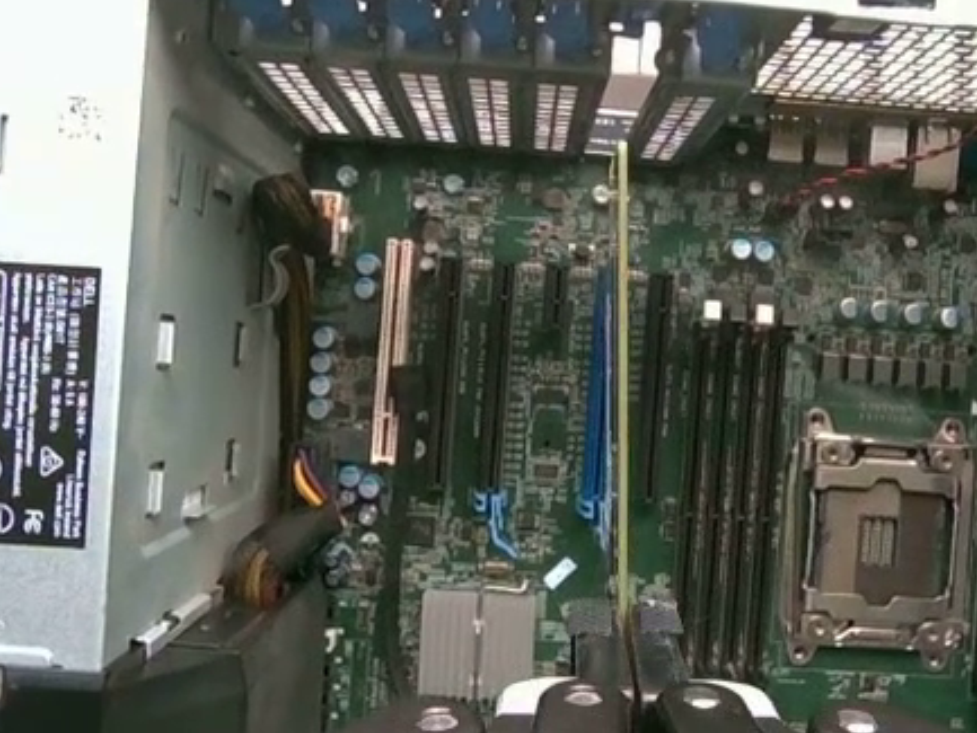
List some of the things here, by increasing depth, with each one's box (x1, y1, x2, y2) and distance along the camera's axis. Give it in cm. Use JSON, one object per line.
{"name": "blue plastic part", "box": [695, 7, 747, 77], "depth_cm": 23.3}
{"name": "blue plastic part", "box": [611, 2, 661, 38], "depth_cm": 24.1}
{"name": "blue plastic part", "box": [472, 489, 519, 559], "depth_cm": 33.6}
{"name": "blue plastic part", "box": [578, 271, 614, 550], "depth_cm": 34.3}

